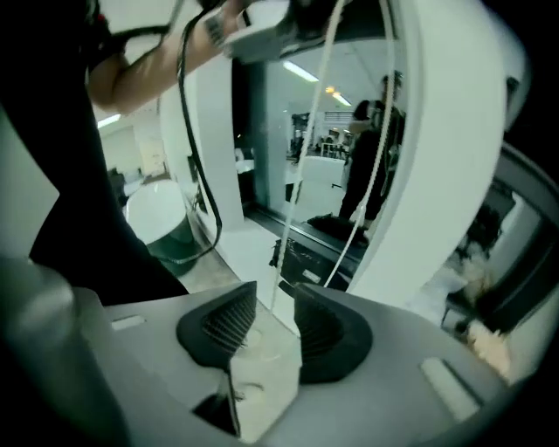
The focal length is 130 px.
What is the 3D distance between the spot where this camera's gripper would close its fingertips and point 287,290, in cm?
42.5

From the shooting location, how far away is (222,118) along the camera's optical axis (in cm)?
52.6

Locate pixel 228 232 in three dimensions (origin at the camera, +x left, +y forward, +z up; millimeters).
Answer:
(316, 795, -81)

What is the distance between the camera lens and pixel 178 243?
982mm

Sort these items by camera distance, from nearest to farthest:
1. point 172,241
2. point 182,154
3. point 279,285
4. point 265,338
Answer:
1. point 279,285
2. point 265,338
3. point 172,241
4. point 182,154

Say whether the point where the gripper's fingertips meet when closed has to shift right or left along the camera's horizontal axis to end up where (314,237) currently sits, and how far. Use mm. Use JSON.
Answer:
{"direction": "right", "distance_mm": 211}

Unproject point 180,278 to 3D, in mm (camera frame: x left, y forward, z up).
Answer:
(877, 961, -521)

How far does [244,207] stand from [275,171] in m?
0.373

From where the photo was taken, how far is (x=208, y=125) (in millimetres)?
504

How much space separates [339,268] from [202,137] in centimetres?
87.9

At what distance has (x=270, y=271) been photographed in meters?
0.560

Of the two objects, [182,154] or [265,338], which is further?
[182,154]

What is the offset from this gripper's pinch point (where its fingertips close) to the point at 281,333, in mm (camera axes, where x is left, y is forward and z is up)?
(-24, 521, -606)

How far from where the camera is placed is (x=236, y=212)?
32.15 inches

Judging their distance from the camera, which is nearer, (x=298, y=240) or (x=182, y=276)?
(x=298, y=240)

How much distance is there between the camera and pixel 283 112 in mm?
723

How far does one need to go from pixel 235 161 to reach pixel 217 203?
0.840ft

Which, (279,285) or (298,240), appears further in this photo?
(298,240)

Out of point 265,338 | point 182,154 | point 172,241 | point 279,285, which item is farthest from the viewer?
point 182,154

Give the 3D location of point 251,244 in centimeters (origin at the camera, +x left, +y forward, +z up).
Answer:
(14.6, 70.2, -13.7)

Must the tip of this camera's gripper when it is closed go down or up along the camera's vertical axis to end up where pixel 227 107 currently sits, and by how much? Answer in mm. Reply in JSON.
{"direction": "up", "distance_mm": 609}

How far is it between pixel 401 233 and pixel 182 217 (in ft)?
3.625

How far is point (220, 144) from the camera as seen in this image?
1.921 feet

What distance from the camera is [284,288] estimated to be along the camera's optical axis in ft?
1.578

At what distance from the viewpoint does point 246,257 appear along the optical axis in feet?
2.128

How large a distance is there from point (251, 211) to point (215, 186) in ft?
1.208

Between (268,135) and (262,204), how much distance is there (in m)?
0.513
